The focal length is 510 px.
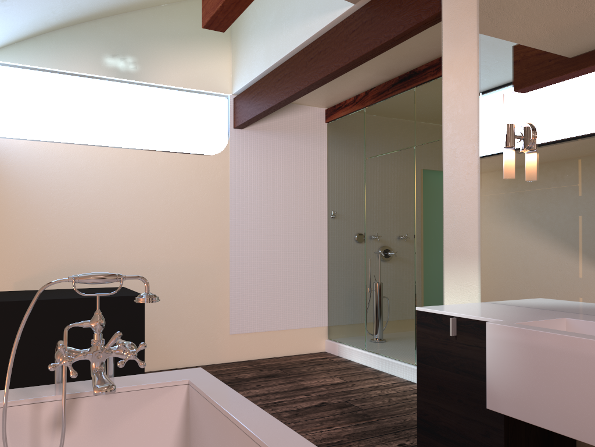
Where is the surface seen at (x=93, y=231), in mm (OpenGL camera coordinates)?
(-1692, 106, -4265)

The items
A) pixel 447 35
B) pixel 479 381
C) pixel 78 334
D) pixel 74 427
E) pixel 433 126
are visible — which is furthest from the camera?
pixel 433 126

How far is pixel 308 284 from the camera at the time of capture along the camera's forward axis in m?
5.21

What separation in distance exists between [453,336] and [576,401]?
52cm

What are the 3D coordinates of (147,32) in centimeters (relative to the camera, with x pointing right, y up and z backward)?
(-132, 187, -456)

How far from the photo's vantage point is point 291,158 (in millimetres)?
5147

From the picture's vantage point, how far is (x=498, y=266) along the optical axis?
82.6 inches

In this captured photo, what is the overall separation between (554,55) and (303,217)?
3.44 metres

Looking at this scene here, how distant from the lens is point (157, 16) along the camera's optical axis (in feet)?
15.1

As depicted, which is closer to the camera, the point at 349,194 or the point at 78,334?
the point at 78,334

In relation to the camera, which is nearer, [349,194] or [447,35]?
[447,35]

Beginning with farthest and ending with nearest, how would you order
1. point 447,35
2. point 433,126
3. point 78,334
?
point 433,126
point 78,334
point 447,35

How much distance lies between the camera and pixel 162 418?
1.63 m

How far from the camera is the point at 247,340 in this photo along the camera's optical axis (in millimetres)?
4923

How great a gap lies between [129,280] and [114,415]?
297 cm

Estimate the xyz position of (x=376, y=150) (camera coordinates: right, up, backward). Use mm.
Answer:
(703, 835, -4599)

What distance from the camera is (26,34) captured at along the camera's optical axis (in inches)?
158

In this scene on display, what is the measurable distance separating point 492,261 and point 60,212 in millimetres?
3403

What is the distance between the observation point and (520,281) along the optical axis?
201 cm

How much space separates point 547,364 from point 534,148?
2.97ft

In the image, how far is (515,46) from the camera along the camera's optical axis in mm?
2053

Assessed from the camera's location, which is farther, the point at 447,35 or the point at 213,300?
the point at 213,300

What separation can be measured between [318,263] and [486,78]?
3.27 m
